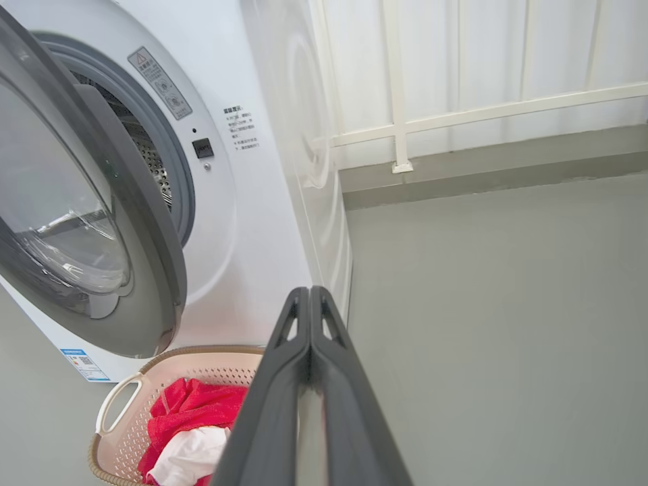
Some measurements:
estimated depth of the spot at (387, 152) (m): 1.373
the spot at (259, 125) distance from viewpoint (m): 0.371
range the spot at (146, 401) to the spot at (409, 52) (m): 1.292
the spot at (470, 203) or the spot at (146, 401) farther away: spot at (470, 203)
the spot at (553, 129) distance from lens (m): 1.330
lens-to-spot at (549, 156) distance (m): 1.184
